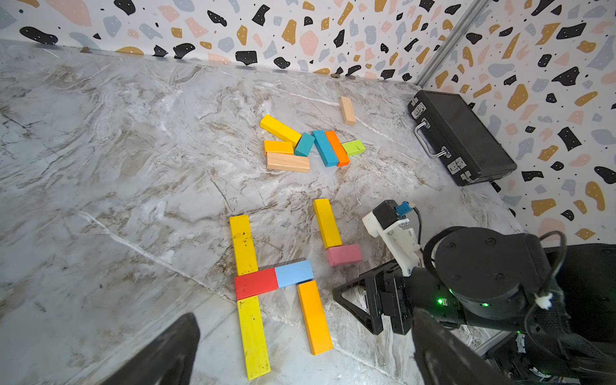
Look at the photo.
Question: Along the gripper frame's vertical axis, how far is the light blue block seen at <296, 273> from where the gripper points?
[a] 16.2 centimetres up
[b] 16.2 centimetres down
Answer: [b] 16.2 centimetres down

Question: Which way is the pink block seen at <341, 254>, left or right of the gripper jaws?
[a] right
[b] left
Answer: [a] right

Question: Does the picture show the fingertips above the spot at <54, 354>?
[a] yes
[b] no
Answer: [a] yes

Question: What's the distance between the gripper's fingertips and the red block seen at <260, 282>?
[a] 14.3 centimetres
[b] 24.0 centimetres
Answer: [b] 24.0 centimetres

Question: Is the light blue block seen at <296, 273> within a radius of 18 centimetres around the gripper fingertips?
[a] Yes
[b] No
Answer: [b] No

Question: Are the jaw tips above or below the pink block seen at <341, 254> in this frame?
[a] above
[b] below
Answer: [b] below

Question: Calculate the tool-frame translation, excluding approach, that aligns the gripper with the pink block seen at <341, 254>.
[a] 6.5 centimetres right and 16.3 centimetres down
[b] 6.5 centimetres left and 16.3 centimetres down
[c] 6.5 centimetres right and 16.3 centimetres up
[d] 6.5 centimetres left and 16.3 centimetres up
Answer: [a] 6.5 centimetres right and 16.3 centimetres down

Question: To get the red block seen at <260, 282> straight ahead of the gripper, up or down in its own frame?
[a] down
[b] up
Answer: [a] down

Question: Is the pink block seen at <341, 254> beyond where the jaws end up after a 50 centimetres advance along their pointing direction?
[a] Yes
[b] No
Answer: [b] No

